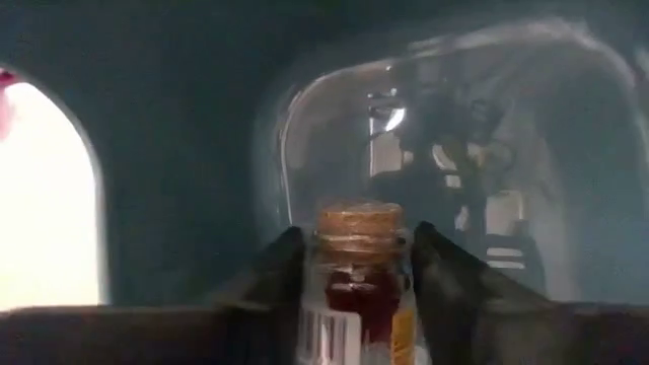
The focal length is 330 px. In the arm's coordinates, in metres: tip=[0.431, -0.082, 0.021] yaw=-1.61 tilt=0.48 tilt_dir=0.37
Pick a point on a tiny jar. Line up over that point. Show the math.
Tiny jar: pixel (357, 331)
Going straight down, the gripper lands at: (357, 242)
Offset right in the picture ~ 0.003 m
Offset up in the picture ~ -0.019 m
Picture right, in the arm's axes = (cos(yaw), sin(yaw)) = (cos(-1.61), sin(-1.61)) = (-0.039, -0.999)
Picture up, in the arm's axes = (-sin(yaw), cos(yaw)) = (0.999, -0.039)
Move = offset right * picture right + offset up * picture up = 0.003 * (-0.039, -0.999) + (-0.019) * (0.999, -0.039) = (-0.019, -0.002) m
New position = tip + move = (0.431, -0.082) + (-0.019, -0.002) = (0.412, -0.084) m
Length of the move = sqrt((-0.019)**2 + (-0.002)**2) = 0.019 m
Lined up already (within 0.02 m)? 0.019 < 0.02, so yes
